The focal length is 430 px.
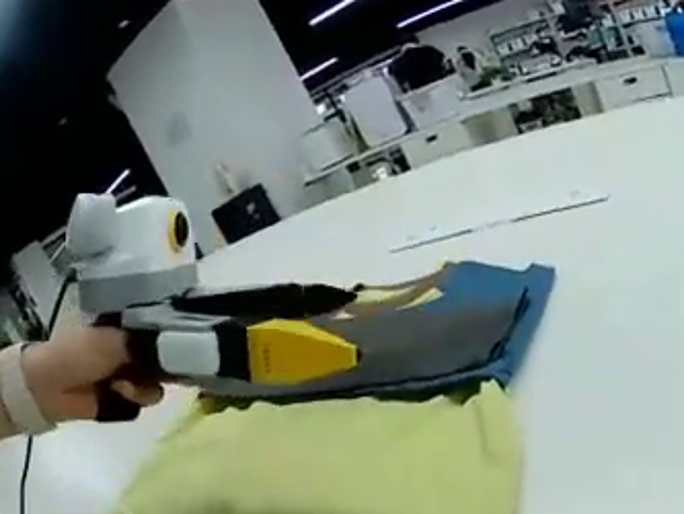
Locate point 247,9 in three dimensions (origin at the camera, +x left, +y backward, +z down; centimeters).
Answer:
(80.7, -317.9, -211.6)

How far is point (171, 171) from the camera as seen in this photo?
3236mm

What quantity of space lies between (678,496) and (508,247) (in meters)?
0.329

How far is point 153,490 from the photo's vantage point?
312 mm

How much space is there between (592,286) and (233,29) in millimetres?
3454

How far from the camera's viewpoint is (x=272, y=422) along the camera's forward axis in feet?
1.067

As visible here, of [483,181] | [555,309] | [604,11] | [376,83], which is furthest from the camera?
[604,11]

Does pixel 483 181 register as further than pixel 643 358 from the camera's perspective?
Yes

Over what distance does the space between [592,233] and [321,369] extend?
0.313 m

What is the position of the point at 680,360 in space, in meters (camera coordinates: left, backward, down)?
(-0.186, -0.180, 0.049)

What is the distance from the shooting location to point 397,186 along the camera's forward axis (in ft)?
3.406

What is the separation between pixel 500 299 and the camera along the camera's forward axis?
1.068 feet

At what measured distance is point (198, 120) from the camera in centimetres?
294.7

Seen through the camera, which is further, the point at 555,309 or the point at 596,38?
the point at 596,38

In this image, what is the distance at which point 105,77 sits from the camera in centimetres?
323.5

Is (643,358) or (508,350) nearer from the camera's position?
(643,358)

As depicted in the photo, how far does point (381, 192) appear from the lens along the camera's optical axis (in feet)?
3.460

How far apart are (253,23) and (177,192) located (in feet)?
5.040

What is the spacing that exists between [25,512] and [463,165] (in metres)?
1.016

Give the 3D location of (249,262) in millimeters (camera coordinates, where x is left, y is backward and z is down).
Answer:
(226, -1050, 10)

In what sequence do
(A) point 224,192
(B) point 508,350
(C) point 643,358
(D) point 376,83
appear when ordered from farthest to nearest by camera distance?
(A) point 224,192 → (D) point 376,83 → (B) point 508,350 → (C) point 643,358

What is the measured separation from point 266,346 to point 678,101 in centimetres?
101.0

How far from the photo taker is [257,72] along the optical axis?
313.8 cm
